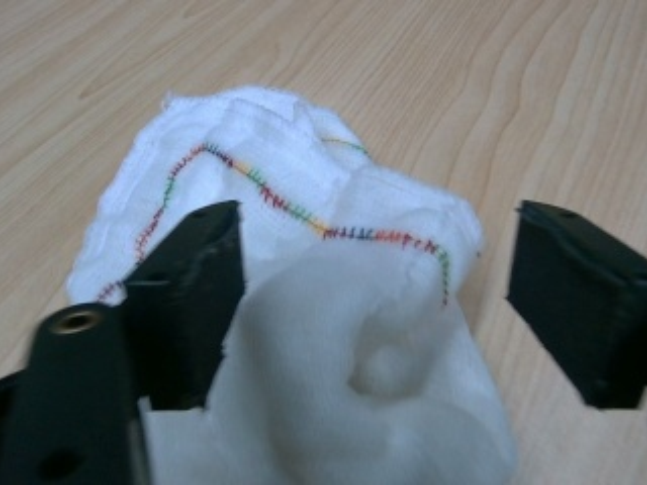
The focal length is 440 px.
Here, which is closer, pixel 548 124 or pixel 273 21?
pixel 548 124

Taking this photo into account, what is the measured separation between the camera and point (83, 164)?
0.200 meters

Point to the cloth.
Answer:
(324,304)

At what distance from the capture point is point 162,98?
219 millimetres

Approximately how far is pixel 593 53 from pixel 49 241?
269 mm

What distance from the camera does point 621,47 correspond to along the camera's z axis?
0.218m

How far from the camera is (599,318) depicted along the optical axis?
2.76 inches

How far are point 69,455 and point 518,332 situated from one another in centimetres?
13.7

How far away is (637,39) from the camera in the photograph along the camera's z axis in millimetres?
220

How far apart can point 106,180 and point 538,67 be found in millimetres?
212

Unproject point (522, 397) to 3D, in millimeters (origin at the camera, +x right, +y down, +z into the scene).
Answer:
(64, 50, 137)

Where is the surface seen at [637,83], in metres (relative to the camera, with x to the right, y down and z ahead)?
(0.153, -0.077, 0.204)

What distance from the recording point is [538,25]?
23.0cm

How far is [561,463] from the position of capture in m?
0.127

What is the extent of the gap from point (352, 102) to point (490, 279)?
0.107 m

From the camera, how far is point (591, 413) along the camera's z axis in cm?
13.3

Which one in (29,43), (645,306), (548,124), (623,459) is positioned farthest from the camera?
(29,43)

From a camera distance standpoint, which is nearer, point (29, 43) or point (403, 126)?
point (403, 126)
